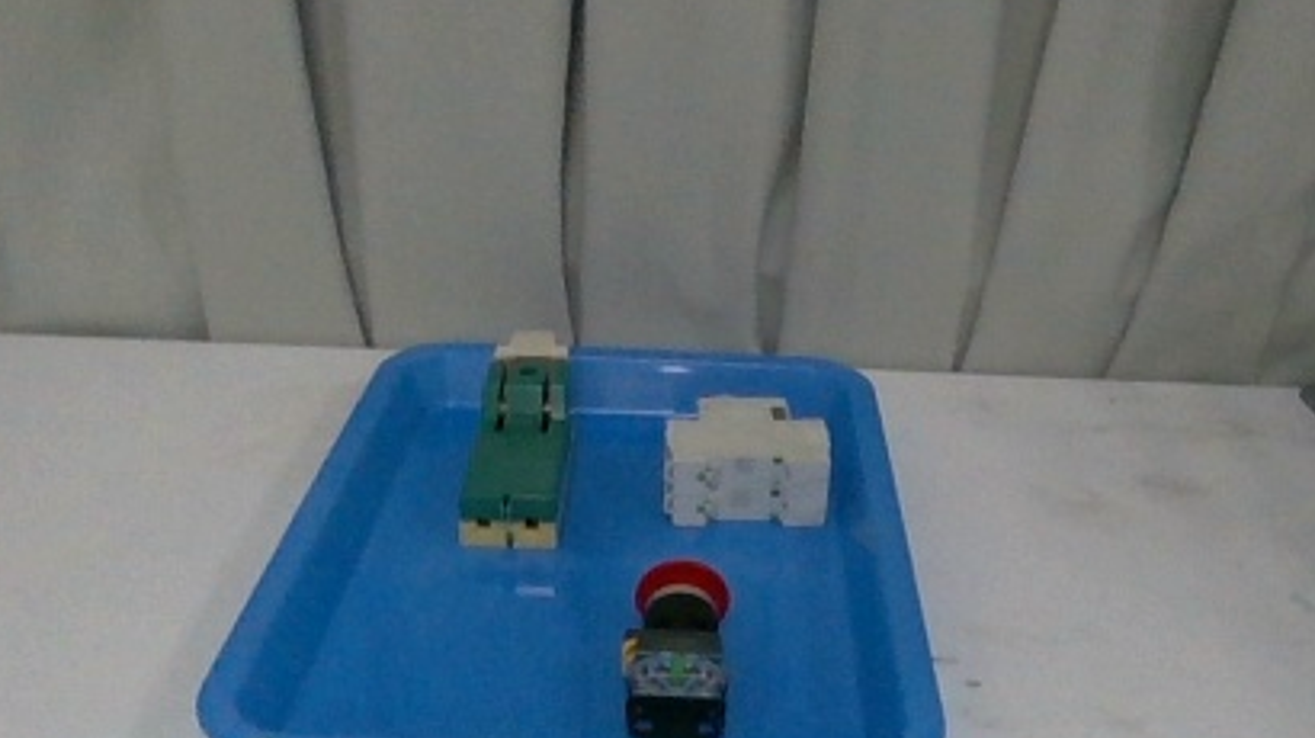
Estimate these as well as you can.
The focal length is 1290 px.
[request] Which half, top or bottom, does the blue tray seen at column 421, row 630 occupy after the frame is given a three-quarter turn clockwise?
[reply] bottom
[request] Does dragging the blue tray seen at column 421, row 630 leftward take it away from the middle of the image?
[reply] yes
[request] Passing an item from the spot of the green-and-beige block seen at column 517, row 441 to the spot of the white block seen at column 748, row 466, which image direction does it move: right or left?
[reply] right
